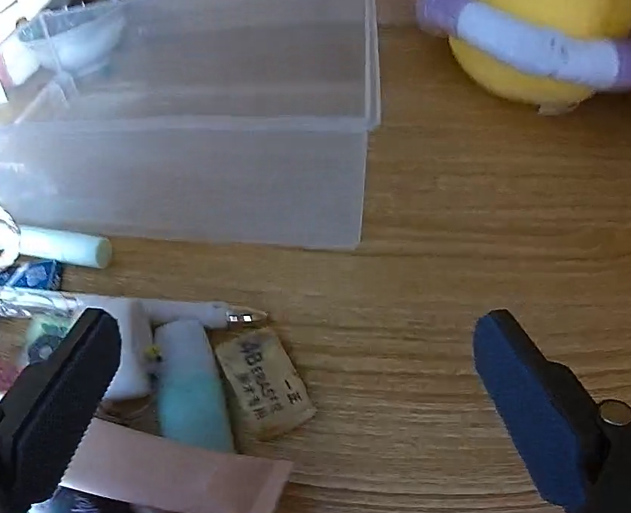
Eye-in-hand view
Roughly how far is point <262, 213> from point <591, 384> in the actual scene in millimetres? Number only.
157
How much farther into the scene does point <430, 292> lie than point <591, 384> in millimetres? Number only.
37
Tell me the distance from the camera to point <598, 259>. [millimetres] Number only.
196
distance camera point <262, 213>
[millimetres] Number only.
200
Say the depth of point <256, 258>. [millimetres] Number only.
215
Along the viewing direction, how far away is point <500, 236> in millimetres? Number only.
211
